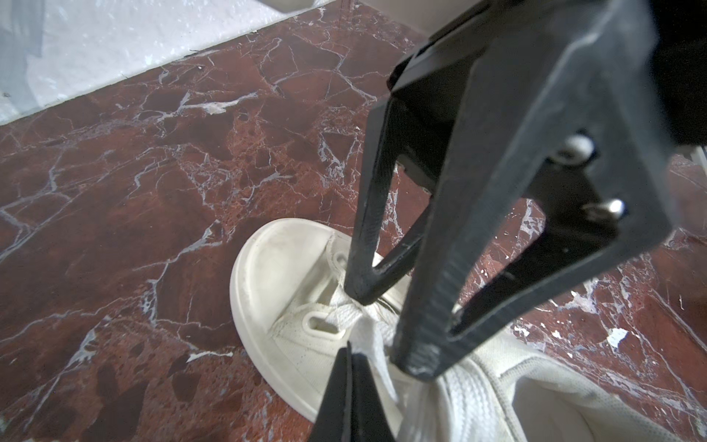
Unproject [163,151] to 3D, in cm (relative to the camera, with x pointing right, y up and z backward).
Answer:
(-18.3, 6.2, -24.1)

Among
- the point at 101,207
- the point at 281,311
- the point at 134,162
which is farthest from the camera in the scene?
the point at 134,162

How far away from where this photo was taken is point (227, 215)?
21.7cm

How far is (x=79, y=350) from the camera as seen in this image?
153 millimetres

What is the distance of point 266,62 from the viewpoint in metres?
0.35

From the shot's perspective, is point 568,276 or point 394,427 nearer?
point 568,276

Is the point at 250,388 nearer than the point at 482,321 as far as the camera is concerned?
No

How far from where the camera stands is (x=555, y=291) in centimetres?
7.1

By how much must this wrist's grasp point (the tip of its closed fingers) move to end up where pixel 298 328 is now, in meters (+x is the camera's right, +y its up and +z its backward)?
(-0.029, -0.005, -0.043)

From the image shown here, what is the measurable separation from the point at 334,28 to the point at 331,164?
31.7 centimetres

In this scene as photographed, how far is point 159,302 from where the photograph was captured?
0.17 m

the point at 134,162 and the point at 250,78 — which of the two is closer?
the point at 134,162

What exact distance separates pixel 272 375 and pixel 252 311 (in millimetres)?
34

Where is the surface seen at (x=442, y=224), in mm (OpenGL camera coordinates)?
(22, -1, -60)

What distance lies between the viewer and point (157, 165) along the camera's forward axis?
0.23m

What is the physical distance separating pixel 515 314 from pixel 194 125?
1.031 feet

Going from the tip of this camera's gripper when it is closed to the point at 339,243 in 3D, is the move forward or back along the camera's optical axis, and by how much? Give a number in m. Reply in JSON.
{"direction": "forward", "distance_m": 0.069}

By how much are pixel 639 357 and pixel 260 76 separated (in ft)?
1.59

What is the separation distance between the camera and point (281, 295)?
0.14m

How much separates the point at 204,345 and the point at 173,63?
329 millimetres

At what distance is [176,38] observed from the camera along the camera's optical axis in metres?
0.34

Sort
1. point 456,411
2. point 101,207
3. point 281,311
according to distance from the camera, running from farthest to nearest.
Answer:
point 101,207 → point 281,311 → point 456,411

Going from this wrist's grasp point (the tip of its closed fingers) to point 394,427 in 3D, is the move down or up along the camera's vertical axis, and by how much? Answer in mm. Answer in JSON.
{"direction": "down", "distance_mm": 33}

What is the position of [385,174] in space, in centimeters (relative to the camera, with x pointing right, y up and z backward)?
(1.3, 1.7, -10.1)

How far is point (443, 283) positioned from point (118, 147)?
0.31m

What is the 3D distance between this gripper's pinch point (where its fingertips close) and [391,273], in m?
0.04

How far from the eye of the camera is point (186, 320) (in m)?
0.17
